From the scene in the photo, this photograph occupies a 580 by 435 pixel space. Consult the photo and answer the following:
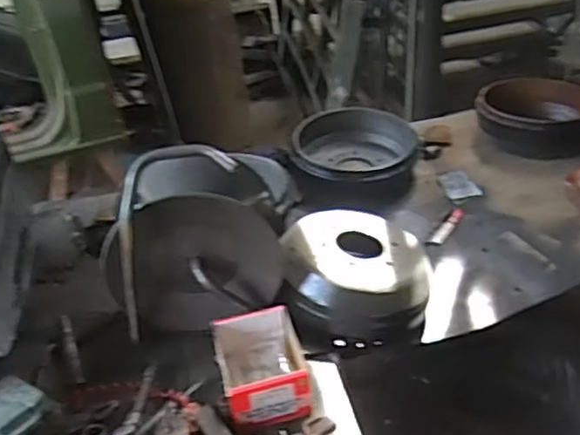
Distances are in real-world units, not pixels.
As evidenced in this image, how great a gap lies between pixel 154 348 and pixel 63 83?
3.247 ft

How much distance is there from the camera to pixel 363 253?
1.164 m

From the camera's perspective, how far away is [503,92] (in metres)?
1.583

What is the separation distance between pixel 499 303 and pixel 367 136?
576 millimetres

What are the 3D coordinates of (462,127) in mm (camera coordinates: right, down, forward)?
(436, -227, 1644)

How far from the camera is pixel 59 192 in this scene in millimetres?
2187

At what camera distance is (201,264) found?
3.522 feet

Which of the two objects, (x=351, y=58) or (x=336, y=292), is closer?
(x=336, y=292)

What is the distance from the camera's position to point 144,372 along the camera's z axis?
1082 millimetres

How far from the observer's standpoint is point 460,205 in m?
1.460

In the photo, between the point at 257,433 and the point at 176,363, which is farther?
the point at 176,363

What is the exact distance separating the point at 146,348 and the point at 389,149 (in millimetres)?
745

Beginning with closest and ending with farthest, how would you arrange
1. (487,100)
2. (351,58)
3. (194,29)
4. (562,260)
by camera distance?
(562,260)
(487,100)
(351,58)
(194,29)

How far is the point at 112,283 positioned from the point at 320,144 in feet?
2.528

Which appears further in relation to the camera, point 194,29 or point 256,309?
point 194,29

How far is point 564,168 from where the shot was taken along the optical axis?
143.8 cm

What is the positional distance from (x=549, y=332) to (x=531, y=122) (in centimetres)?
56.3

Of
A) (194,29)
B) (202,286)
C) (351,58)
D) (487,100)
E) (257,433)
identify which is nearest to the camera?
(257,433)

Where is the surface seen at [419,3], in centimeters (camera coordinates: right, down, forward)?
(42.8, -70.6, 215.3)

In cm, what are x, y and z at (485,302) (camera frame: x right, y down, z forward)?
(36.5, 15.8, 121.4)

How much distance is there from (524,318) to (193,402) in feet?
3.334

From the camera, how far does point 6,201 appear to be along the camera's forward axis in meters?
1.216

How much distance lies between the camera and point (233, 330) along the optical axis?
3.487ft
